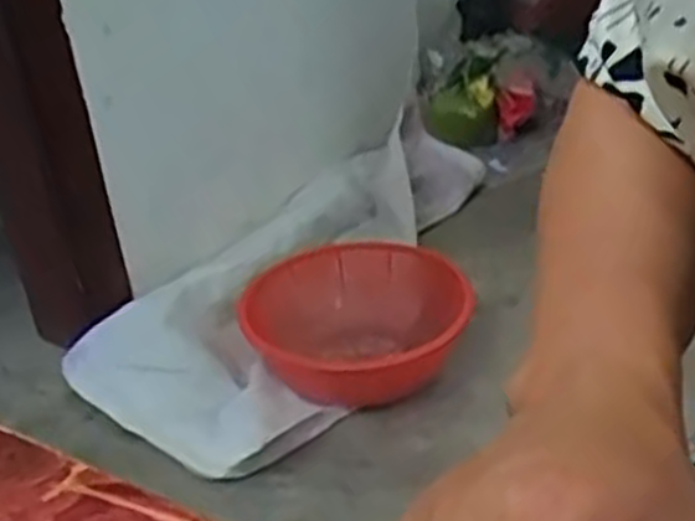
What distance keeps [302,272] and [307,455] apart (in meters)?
0.358

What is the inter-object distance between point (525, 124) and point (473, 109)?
0.488ft

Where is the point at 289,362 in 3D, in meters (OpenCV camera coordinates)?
(-0.088, 0.156, 1.492)

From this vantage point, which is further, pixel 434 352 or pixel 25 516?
pixel 434 352

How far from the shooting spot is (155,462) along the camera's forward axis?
153.7cm

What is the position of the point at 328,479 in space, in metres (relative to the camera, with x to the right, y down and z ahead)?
(-0.028, 0.318, 1.426)

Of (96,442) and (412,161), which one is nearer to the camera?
(96,442)

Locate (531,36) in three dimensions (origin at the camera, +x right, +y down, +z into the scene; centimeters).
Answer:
(46.2, -56.3, 249.9)

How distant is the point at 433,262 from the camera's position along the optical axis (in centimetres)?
171.4

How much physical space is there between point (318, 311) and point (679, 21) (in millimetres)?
1472

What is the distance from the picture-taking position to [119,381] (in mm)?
1558

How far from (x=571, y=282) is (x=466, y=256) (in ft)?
5.384

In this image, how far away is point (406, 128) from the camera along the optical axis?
2081 mm

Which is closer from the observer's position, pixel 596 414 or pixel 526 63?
pixel 596 414

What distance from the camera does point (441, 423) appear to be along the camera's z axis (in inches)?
59.28

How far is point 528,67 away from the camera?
2.433 meters

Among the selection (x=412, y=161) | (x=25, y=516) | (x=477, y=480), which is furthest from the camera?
(x=412, y=161)

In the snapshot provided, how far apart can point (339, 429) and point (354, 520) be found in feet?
0.482

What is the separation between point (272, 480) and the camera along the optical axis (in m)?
1.402

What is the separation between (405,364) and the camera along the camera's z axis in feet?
4.805

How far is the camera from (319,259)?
5.697 ft

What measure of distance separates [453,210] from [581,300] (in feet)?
6.007

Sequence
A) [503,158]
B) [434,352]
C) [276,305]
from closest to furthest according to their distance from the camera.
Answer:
1. [434,352]
2. [276,305]
3. [503,158]
